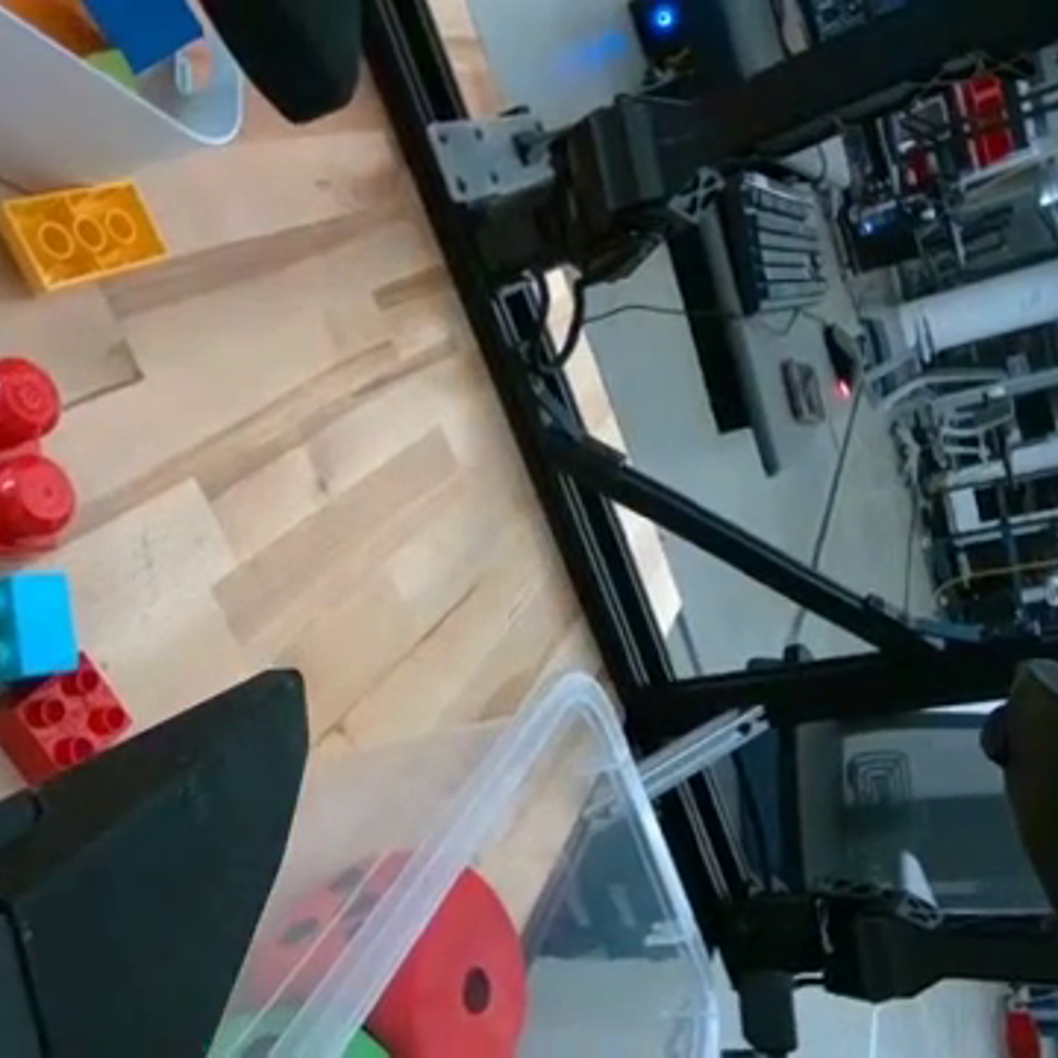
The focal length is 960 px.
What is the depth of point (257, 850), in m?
0.093
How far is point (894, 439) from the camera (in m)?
5.112
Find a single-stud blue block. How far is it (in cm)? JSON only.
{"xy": [16, 645], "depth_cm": 28.7}
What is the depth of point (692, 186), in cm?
56.2
